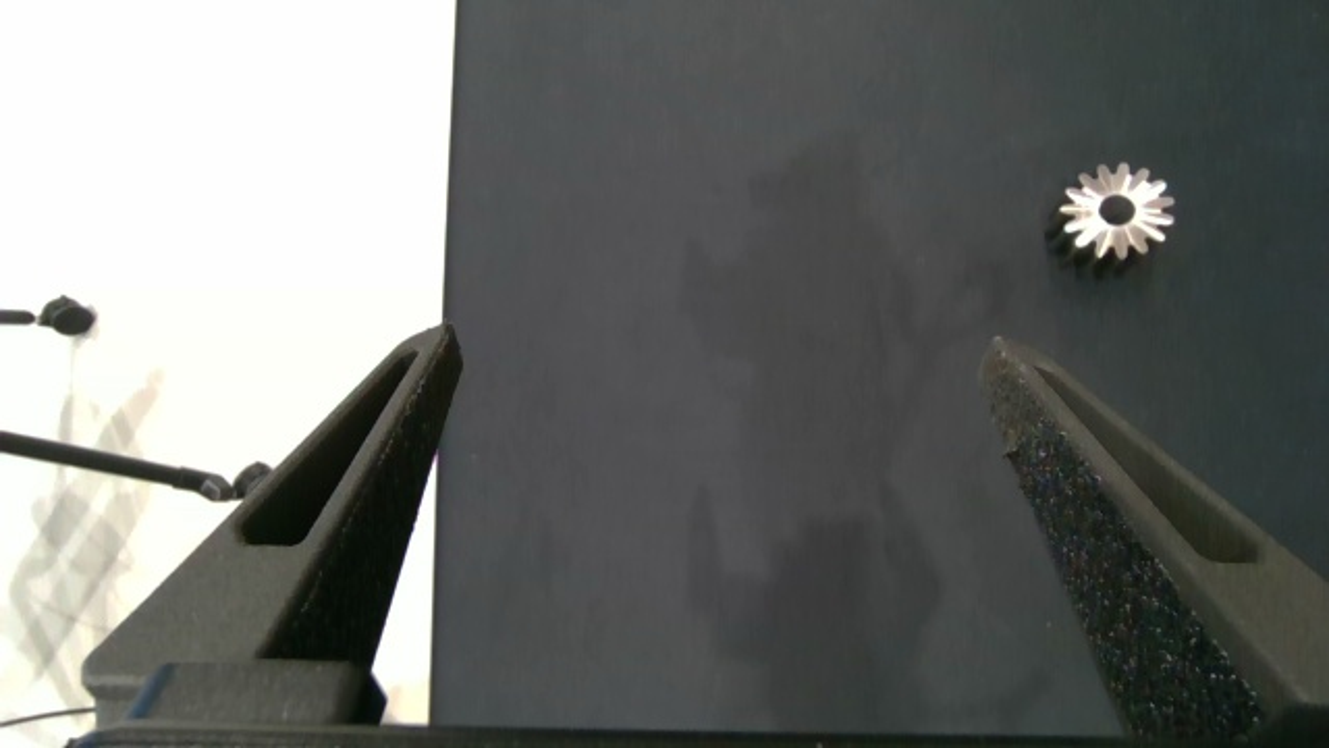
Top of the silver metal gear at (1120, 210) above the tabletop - 35 millimeters
